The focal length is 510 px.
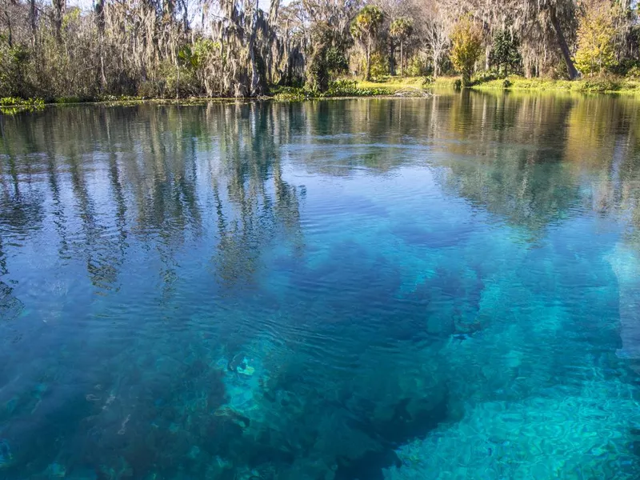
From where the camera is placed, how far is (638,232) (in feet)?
28.8

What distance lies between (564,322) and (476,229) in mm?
3166

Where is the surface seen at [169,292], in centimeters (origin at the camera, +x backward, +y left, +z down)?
(-680, 202, 70)

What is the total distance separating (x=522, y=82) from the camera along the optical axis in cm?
5303

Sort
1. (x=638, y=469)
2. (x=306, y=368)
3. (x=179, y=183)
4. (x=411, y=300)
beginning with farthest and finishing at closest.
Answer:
(x=179, y=183), (x=411, y=300), (x=306, y=368), (x=638, y=469)

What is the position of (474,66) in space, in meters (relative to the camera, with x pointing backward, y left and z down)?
(-63.69, -19.40, -21.81)

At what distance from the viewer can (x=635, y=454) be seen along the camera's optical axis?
13.7 ft

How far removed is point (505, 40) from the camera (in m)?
58.0

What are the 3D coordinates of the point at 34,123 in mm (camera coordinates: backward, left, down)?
(-25625, 14382, -5870)

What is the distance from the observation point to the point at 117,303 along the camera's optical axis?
6.51m

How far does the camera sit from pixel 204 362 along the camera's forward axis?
5371 millimetres

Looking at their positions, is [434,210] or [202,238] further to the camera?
[434,210]

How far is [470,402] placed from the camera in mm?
4824

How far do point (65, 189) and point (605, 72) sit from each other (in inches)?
2011

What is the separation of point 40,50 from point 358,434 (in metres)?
43.8

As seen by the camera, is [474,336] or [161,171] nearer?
[474,336]

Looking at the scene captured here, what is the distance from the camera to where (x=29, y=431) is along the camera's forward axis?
4402 millimetres

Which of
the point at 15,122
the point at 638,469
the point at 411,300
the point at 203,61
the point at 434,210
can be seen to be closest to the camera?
the point at 638,469

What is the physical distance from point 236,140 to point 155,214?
10.2 m

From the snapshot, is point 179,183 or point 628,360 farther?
point 179,183

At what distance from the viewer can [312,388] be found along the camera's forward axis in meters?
5.00

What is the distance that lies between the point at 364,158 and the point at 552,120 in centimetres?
1408

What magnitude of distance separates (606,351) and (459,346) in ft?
5.16
